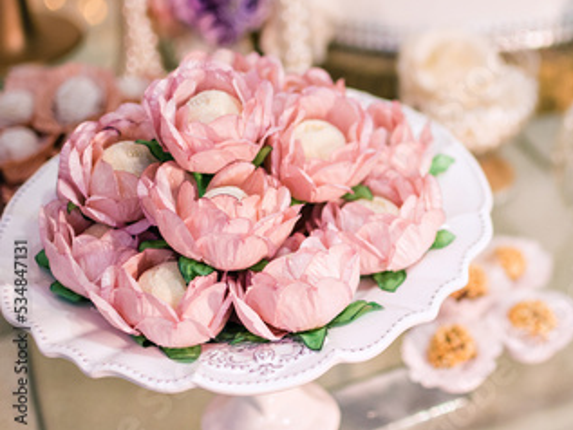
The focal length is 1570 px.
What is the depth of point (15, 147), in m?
1.021
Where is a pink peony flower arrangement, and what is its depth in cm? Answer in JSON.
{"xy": [241, 206], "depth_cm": 78.1}
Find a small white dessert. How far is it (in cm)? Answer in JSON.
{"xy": [210, 107], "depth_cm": 80.3}
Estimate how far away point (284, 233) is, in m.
0.796
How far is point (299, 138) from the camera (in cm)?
82.3
